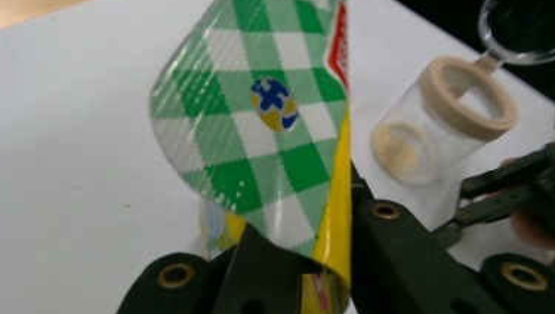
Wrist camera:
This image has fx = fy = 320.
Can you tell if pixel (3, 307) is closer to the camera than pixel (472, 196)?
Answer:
yes
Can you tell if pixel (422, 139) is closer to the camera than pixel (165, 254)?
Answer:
no
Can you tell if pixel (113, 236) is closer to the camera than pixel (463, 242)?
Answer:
yes
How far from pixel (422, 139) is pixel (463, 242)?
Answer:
Approximately 4.2 inches.
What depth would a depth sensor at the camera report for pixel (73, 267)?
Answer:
Estimated at 7.6 inches.
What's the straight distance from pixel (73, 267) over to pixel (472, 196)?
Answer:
Roughly 10.7 inches in a straight line.
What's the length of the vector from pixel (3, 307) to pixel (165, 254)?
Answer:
Straight line: 3.3 inches.
